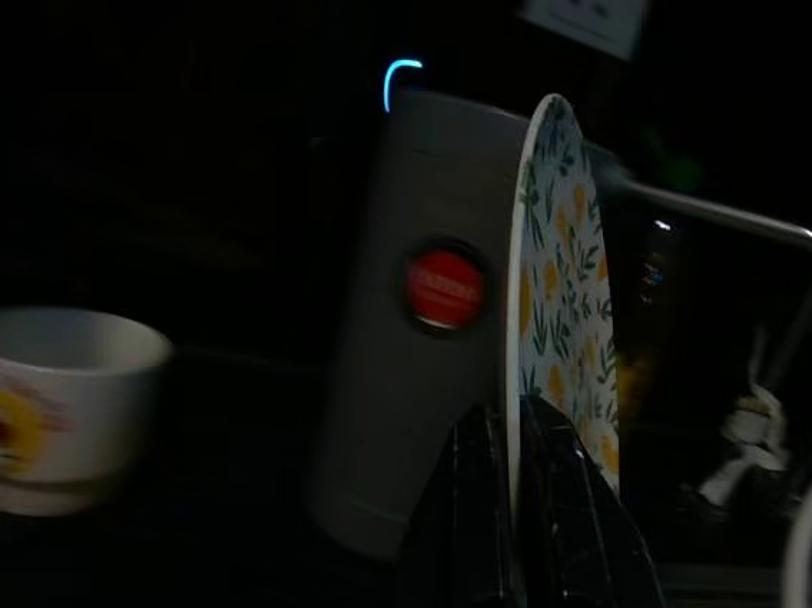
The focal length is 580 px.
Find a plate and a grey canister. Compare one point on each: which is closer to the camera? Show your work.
Plate: pixel (566, 286), depth ≈ 19.2 cm
Grey canister: pixel (417, 316), depth ≈ 26.8 cm
Depths: 19.2 < 26.8
Closer to the camera: plate
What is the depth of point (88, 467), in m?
0.266
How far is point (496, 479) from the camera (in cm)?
8.2
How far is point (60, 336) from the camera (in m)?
0.285
